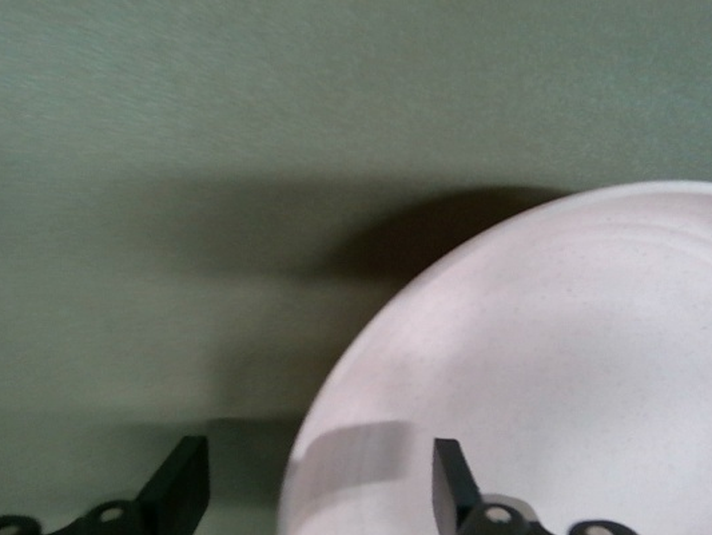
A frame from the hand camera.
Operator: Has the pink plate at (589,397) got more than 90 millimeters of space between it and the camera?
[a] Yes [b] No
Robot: a
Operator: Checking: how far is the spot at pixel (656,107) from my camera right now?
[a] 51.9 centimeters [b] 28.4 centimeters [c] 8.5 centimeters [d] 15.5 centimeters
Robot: d
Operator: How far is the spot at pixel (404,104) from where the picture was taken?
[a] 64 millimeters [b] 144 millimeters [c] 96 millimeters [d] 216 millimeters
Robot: b
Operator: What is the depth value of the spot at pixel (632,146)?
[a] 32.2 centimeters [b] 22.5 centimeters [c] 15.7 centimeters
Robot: c
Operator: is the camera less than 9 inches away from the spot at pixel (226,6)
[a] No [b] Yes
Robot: b
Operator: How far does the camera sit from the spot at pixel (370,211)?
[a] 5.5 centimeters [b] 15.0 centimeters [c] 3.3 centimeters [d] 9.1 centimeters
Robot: b
